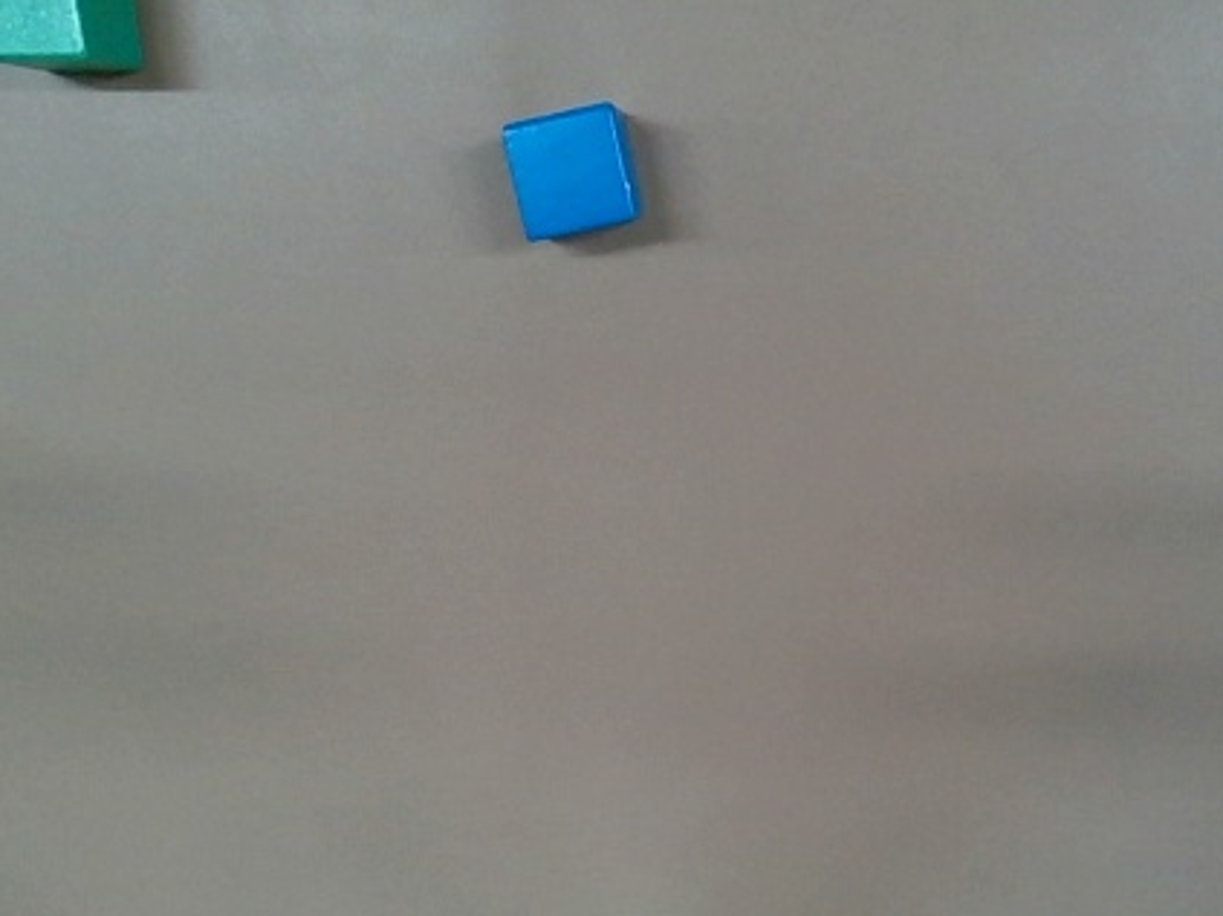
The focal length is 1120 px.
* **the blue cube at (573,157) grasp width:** 5 centimeters
